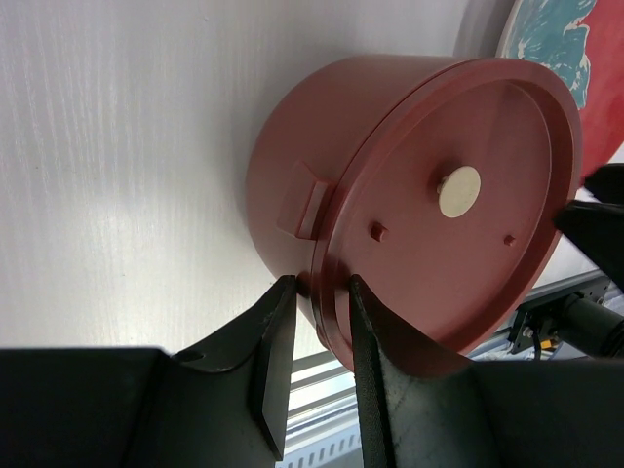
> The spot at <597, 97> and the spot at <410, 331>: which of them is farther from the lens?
the spot at <597, 97>
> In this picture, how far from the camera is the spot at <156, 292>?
roughly 20.8 centimetres
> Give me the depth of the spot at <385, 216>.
roughly 14.0 centimetres
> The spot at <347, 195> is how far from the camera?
roughly 11.6 centimetres
